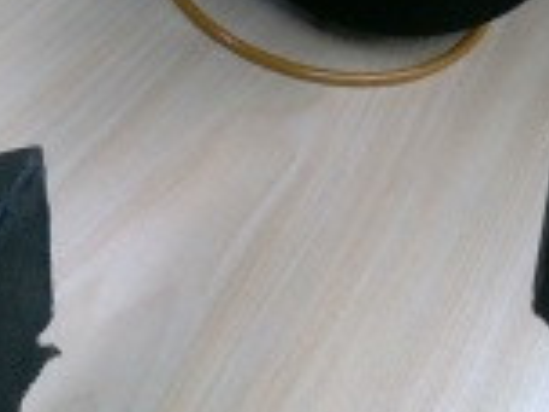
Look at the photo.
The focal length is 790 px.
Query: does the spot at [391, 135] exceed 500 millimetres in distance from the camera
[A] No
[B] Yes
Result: A
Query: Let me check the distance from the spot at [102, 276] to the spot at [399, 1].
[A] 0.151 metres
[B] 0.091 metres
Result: A
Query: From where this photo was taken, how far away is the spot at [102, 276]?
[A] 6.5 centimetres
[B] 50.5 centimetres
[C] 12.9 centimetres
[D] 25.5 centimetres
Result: D
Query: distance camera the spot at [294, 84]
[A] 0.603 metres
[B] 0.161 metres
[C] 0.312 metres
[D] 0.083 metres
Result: C
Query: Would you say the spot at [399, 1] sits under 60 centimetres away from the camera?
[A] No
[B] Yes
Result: B
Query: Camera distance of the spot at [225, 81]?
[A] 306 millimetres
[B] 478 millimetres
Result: A
